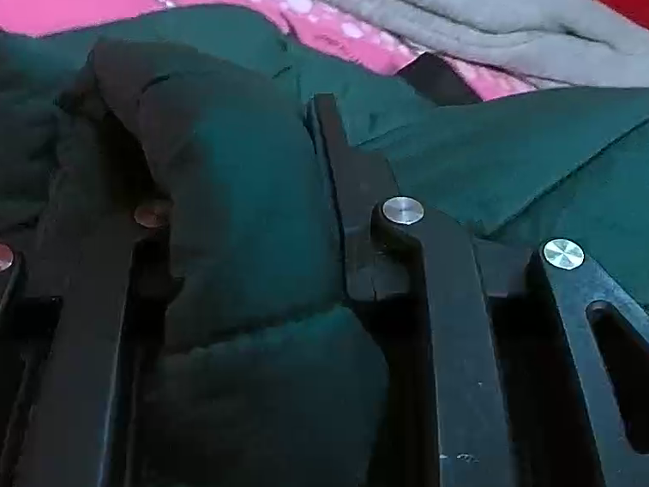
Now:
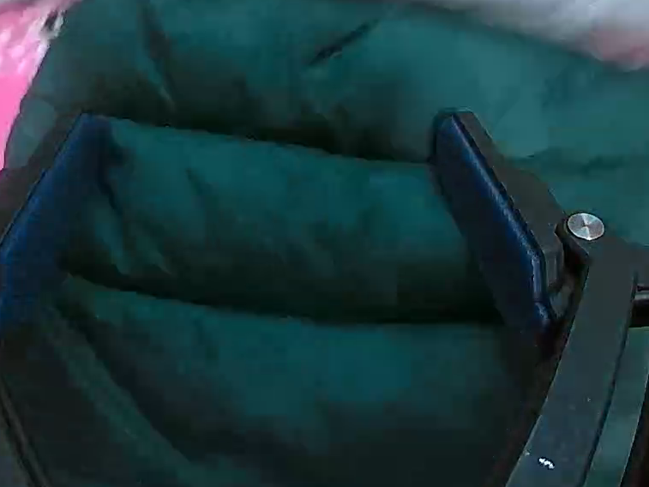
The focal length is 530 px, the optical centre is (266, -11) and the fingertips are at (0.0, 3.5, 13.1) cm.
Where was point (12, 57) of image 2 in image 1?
out of view
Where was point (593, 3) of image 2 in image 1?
[519, 44]
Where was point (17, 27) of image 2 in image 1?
out of view
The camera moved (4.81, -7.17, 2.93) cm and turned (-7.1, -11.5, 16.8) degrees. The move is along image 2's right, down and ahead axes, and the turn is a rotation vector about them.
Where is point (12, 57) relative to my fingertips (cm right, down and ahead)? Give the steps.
In image 1: out of view, so can't triangulate
Estimated depth ≈ 22.7 cm
Right of the camera ≈ -11.9 cm
Down from the camera ≈ 3.2 cm
Offset = (right, down, depth) - fingertips = (-11.9, 3.2, 22.7) - (0.0, 3.5, 13.1) = (-11.9, -0.3, 9.6) cm
Would the fingertips close on that exact spot? no
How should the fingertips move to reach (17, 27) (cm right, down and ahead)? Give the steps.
In image 1: out of view, so can't triangulate
Estimated depth ≈ 24.2 cm
Right of the camera ≈ -12.4 cm
Down from the camera ≈ 1.9 cm
Offset = (right, down, depth) - fingertips = (-12.4, 1.9, 24.2) - (0.0, 3.5, 13.1) = (-12.4, -1.6, 11.1) cm
Would the fingertips close on that exact spot? no
